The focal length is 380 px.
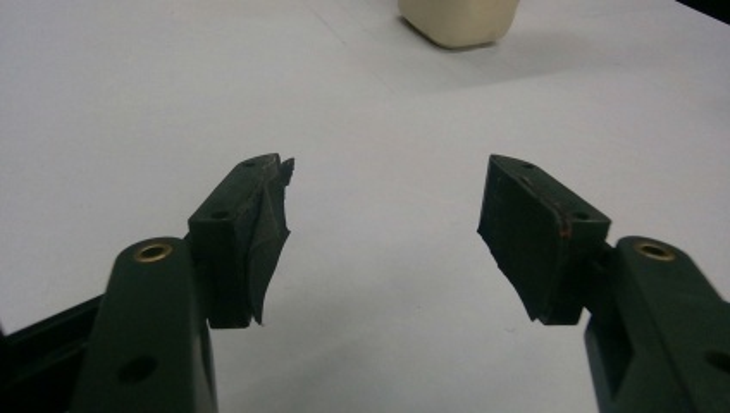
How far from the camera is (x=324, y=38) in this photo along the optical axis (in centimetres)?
28.8

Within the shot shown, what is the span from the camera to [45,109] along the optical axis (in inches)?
7.52

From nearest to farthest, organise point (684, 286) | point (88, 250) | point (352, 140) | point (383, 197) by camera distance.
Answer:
point (684, 286), point (88, 250), point (383, 197), point (352, 140)

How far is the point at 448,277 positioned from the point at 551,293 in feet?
0.26

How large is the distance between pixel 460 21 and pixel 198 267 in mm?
281

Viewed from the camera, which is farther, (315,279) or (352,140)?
(352,140)

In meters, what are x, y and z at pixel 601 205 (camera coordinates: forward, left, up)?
(0.210, -0.134, 0.001)

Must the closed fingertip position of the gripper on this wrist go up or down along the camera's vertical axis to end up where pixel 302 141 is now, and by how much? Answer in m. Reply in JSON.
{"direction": "up", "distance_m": 0.031}

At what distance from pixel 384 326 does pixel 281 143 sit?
112 mm

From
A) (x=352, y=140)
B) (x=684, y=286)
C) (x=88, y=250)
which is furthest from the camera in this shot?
(x=352, y=140)

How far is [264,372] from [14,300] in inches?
3.53

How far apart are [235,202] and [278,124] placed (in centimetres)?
14.0

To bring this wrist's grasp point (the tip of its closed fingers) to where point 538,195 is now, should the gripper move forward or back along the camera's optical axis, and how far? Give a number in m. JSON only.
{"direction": "back", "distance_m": 0.022}

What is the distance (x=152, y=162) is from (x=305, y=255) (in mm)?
90

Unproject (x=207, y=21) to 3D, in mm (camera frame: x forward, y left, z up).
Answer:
(278, 118, 139)

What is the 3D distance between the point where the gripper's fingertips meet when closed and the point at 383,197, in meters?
0.08

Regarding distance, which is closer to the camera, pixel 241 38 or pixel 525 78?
pixel 241 38

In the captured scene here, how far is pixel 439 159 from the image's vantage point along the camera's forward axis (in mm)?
214

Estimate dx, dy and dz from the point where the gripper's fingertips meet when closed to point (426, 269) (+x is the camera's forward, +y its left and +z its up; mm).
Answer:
(55, -22, -32)

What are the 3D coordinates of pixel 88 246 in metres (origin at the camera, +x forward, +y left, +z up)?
(0.145, 0.108, -0.016)

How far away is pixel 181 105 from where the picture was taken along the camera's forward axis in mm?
210

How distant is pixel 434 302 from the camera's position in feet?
0.50

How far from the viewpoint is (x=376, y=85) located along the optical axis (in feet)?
0.84

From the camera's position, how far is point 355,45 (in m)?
0.29

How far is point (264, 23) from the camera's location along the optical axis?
291mm

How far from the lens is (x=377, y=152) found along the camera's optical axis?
0.21 metres

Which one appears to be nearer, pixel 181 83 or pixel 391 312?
pixel 391 312
